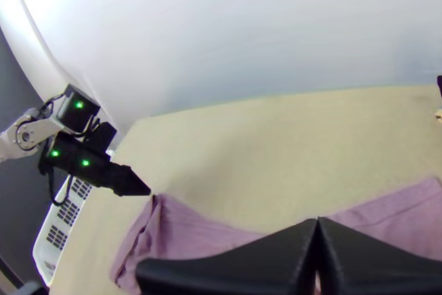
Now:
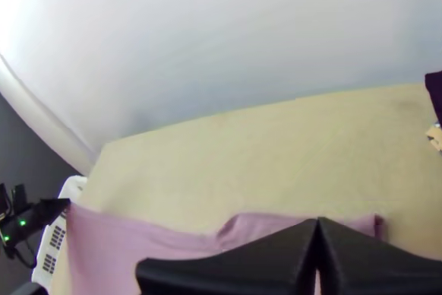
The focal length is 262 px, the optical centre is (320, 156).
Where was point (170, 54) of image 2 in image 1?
[229, 44]
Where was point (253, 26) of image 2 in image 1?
[309, 32]
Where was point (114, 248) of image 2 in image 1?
[162, 201]
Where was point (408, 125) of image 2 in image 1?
[423, 110]
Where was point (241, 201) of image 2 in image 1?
[304, 154]
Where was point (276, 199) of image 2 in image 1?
[334, 152]
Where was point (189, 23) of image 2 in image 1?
[254, 22]
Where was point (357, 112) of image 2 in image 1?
[387, 101]
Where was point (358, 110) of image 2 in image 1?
[388, 100]
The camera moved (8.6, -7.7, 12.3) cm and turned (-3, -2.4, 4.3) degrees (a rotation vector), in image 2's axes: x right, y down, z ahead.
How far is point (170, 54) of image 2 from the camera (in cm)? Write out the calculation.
Same point in image 1: (229, 44)
Lens distortion: too large to triangulate
Estimated depth ≈ 43.6 cm
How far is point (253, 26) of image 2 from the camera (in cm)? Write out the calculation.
Same point in image 1: (309, 32)
Lens distortion: too large to triangulate
Estimated depth ≈ 37.3 cm
